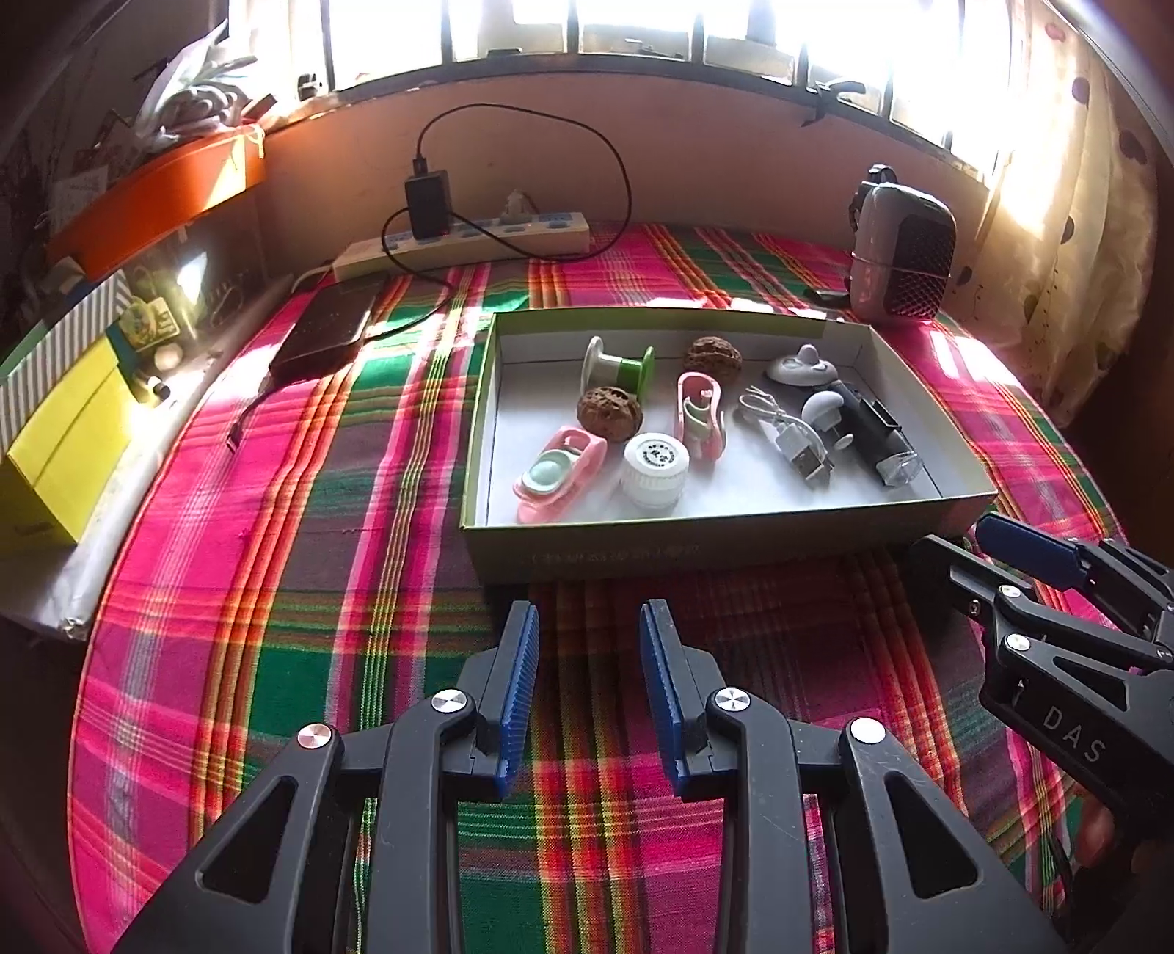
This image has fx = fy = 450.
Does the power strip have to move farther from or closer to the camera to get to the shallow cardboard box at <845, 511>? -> closer
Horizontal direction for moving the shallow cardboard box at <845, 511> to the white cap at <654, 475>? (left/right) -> left
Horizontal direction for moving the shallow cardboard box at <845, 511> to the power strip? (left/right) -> left
